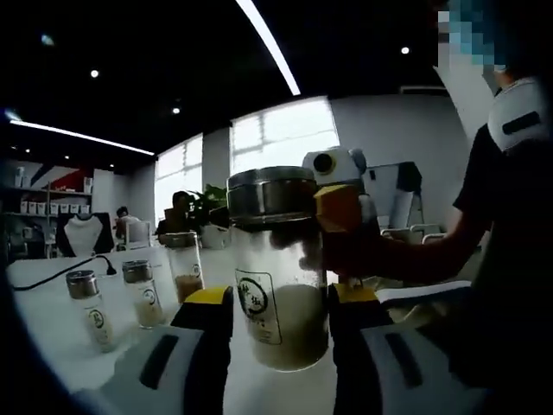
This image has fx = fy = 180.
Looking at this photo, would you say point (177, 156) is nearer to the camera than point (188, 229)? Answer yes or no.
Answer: no
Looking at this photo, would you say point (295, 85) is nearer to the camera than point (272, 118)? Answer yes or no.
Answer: yes
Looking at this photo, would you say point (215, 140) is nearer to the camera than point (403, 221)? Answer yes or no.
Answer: no
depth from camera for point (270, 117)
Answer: 8.9 ft
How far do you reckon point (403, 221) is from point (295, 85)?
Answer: 6.7 ft
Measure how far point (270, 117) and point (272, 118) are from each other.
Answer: 0.2 ft
